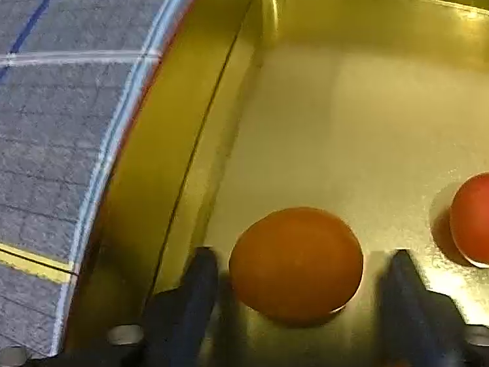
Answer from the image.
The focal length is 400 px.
Q1. How wide is the brown fruit at (297, 265), so I know how far to open the claw in m?
A1. Probably around 0.037m.

Q2. Guess how far the brown fruit at (297, 265) is from the lens. Give it in m.
A2. Estimated at 0.105m.

